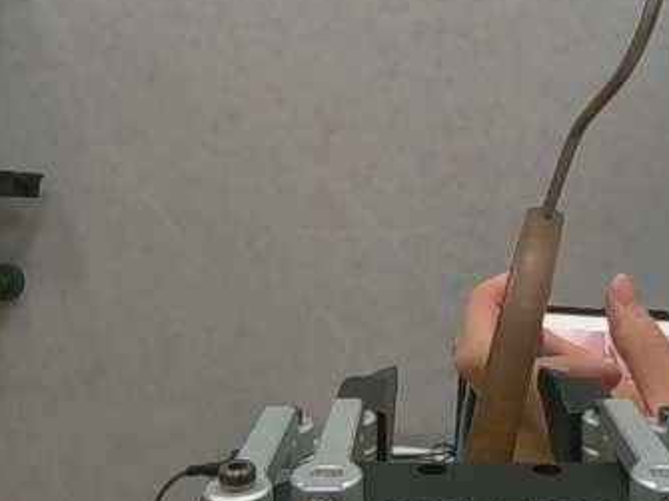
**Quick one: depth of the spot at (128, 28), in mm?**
Its depth is about 1282mm.

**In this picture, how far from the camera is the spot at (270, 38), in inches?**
It's 49.0in away.

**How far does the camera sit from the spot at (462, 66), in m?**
Its depth is about 1.196m.

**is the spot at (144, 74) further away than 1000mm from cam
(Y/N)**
Y

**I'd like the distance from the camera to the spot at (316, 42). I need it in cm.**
123.2cm from the camera.

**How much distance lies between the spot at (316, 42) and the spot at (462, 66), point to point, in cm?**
It's about 23.3cm.

